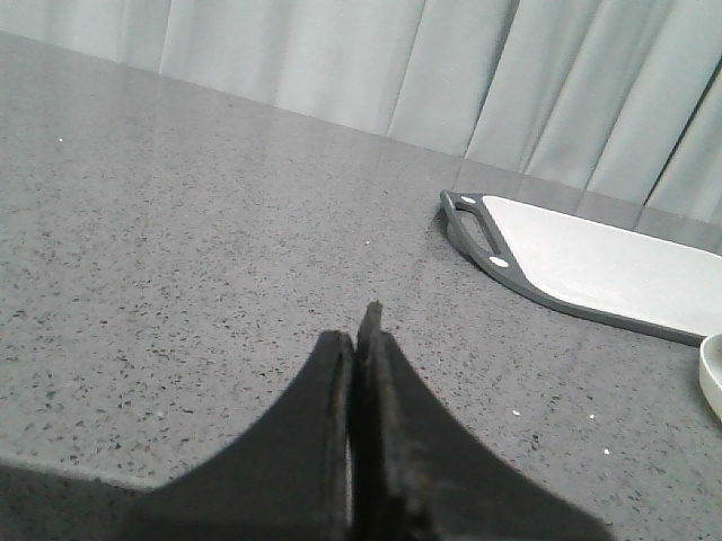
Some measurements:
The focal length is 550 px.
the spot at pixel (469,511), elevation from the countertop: 0.11 meters
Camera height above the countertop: 0.16 meters
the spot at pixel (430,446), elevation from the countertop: 0.11 meters
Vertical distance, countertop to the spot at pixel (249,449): 0.10 meters
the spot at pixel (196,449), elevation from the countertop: 0.00 meters
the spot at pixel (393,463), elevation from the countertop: 0.11 meters
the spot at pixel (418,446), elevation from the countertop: 0.11 meters
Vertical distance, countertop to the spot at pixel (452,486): 0.11 meters
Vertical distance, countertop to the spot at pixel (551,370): 0.00 meters
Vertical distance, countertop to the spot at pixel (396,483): 0.11 meters
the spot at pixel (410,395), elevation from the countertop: 0.10 meters
